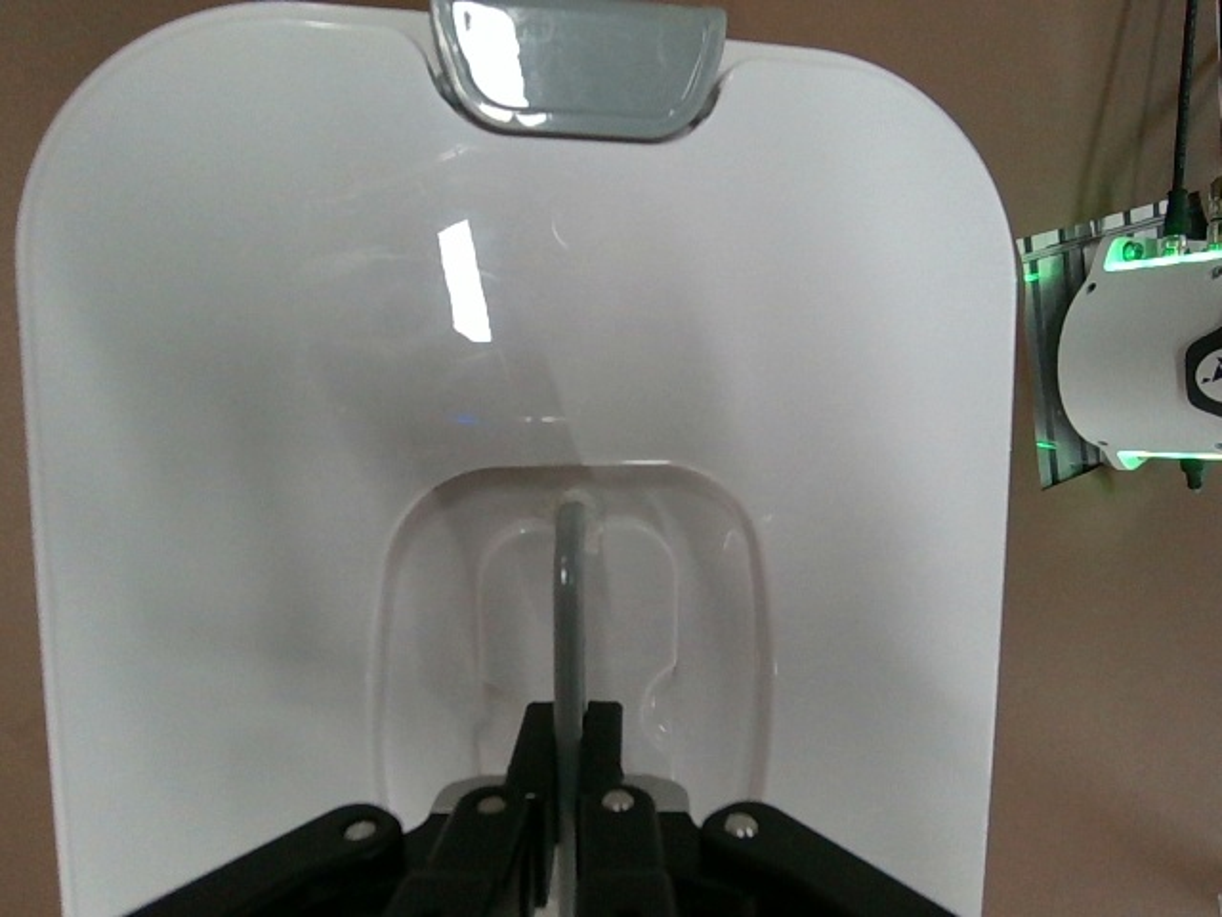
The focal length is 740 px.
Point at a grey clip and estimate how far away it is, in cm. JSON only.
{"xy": [575, 65], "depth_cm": 17.5}
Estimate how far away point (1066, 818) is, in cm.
63.8
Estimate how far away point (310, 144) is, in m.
0.167
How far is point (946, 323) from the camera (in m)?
0.195
